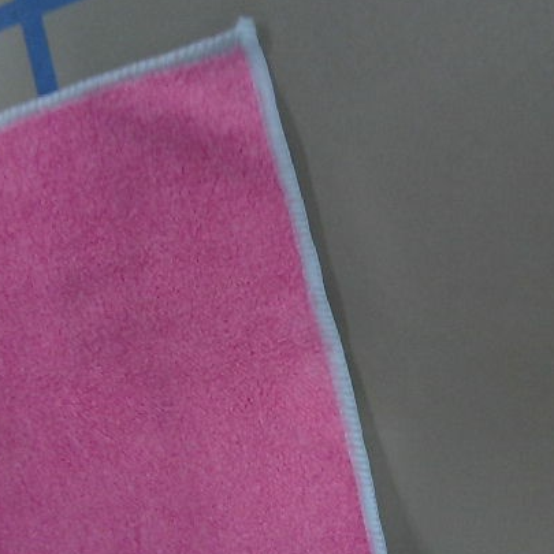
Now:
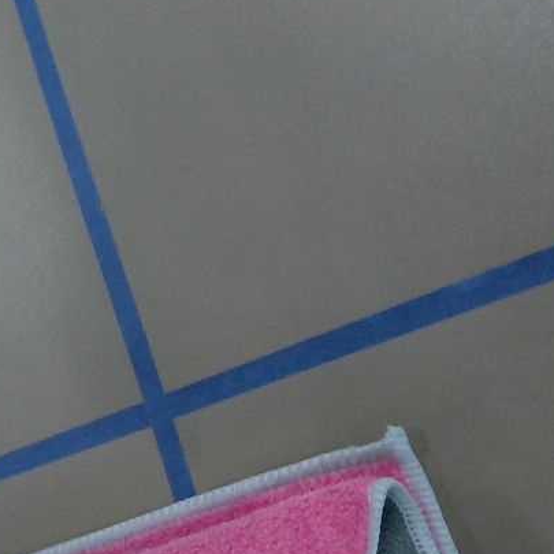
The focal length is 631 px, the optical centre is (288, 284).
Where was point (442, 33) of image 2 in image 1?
out of view
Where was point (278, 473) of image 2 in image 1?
[134, 66]
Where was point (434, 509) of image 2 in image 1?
[267, 95]
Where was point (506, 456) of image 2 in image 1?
[336, 44]
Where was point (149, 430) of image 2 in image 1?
[19, 27]
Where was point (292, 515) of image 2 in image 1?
[141, 101]
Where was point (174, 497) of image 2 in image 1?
[38, 93]
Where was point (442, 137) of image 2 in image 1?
out of view
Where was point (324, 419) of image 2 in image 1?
[181, 13]
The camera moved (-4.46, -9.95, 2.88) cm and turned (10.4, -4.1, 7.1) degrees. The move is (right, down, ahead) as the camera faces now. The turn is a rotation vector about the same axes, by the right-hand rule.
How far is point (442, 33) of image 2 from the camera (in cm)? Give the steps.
In image 1: out of view, so can't triangulate
Depth by eye ≈ 20.9 cm
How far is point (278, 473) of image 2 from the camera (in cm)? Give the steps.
In image 1: (134, 66)
Lens distortion: small
Corrected for the turn = (134, 66) rotated by (-10.4, 4.1, -7.1) degrees = (169, 206)
Shift in y = 206 - 473 = -267 px
Pixels from centre = 206 - 284 = -78 px
Depth = (focal length * move down - pixels from centre * move ahead) / shift = (631 * (-9.95) - (-78) * 2.88) / (-267) = (-6278.45 - (-224.64)) / (-267) = -6053.81 / (-267) = 22.7 cm
